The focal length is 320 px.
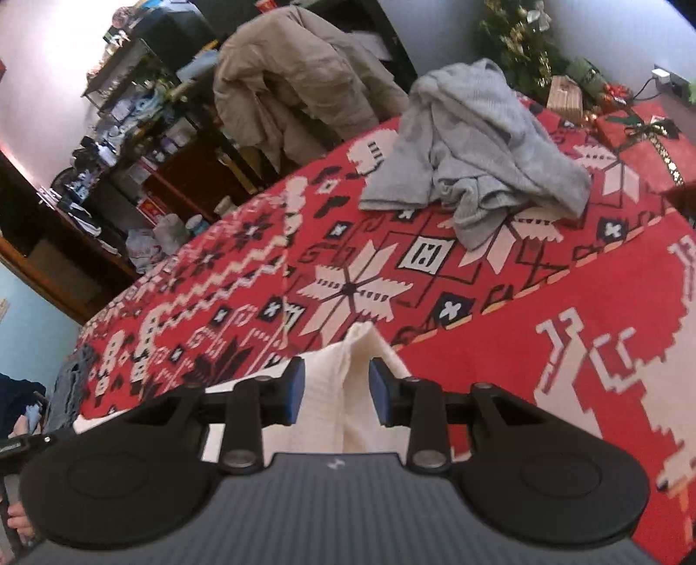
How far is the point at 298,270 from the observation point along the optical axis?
299mm

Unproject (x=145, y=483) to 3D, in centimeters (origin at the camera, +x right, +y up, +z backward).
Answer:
(-3.3, -3.5, -4.1)

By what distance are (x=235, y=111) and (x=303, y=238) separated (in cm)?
85.6

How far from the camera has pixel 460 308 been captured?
19.0cm

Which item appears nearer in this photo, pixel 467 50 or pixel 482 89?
pixel 482 89

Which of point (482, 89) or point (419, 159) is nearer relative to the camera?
point (482, 89)

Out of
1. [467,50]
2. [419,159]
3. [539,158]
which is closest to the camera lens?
[539,158]

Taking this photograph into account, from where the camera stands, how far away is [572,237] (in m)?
0.168

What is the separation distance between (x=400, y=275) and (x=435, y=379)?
0.085m

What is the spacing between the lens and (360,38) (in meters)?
1.101

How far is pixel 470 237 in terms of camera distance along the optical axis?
0.680 feet

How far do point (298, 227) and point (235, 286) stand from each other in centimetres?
9.3

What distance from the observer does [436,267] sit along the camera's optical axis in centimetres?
21.8

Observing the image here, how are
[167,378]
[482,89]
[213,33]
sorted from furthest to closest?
[213,33]
[167,378]
[482,89]

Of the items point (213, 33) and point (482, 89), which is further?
point (213, 33)

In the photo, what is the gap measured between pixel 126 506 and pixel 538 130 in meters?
0.309

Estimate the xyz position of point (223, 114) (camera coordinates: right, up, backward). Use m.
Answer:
(-0.380, 0.585, -0.941)

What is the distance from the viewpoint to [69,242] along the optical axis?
6.372 ft

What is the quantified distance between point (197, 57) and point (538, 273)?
1.576 m

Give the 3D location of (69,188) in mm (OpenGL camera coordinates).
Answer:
(-1859, 686, -1612)

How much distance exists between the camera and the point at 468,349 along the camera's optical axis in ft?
0.565

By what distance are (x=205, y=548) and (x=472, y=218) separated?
221mm

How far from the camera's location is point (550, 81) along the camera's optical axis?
0.852m
